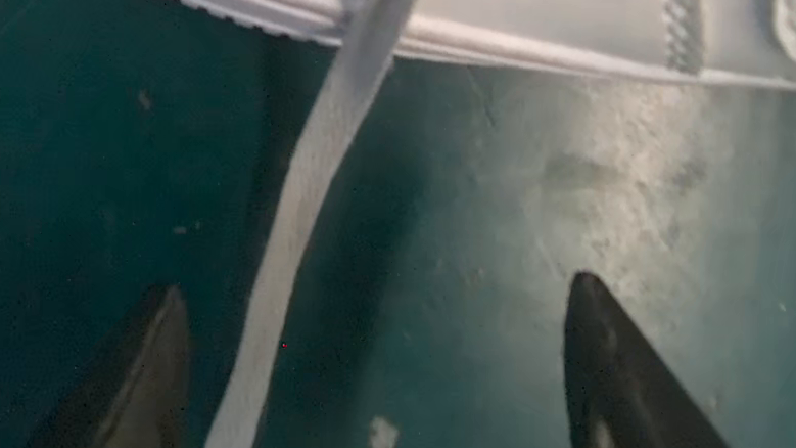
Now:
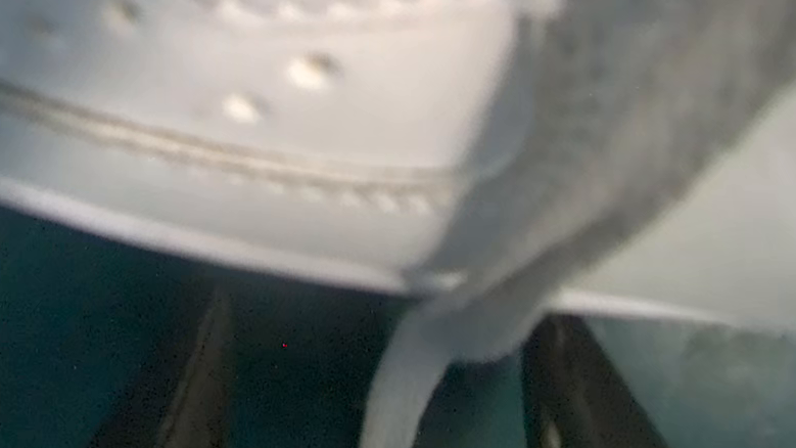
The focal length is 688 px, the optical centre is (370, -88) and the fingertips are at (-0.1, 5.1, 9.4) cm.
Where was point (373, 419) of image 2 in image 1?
[297, 163]
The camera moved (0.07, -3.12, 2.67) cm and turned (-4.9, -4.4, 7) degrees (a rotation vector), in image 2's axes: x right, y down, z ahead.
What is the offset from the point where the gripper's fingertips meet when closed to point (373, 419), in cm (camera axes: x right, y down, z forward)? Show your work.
In image 1: (297, 163)
Lens distortion: small
Corrected for the turn = (297, 163) rotated by (4.9, 4.4, -7) degrees = (378, 101)
Parallax in y = 101 - 419 = -318 px
Pixels from centre = 101 - (-88) = 189 px
Depth = (focal length × move down - pixels from centre × move ahead) / parallax = (688 × (-3.12) - 189 × 2.67) / (-318) = (-2146.56 - 504.63) / (-318) = -2651.19 / (-318) = 8.3 cm
Right of the camera ≈ 0.0 cm
Down from the camera ≈ 5.7 cm
Offset = (right, down, depth) - fingertips = (0.0, 5.7, 8.3) - (-0.1, 5.1, 9.4) = (0.1, 0.6, -1.1) cm
Would the fingertips close on that exact spot? yes
